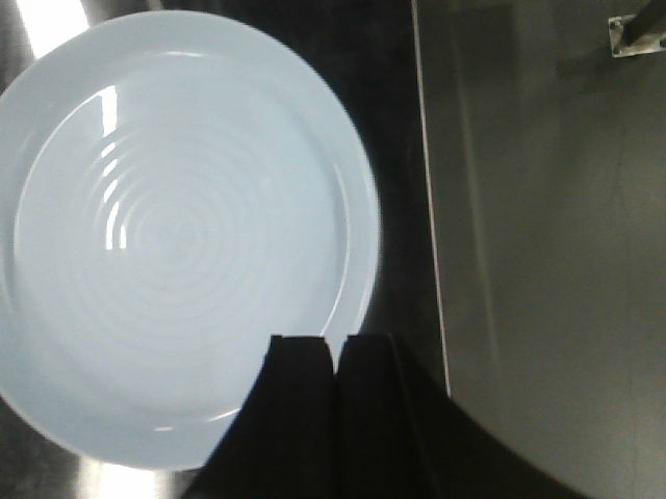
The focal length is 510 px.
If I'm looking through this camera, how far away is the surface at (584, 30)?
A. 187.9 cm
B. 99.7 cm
B
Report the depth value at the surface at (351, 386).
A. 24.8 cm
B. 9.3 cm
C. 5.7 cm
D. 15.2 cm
B
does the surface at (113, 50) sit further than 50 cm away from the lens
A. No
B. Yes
A
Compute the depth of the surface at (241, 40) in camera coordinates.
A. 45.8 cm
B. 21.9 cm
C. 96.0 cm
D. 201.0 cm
B
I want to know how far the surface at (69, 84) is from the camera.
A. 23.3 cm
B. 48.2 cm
A
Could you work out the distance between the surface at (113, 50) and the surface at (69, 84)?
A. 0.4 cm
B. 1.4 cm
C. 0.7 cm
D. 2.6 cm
D
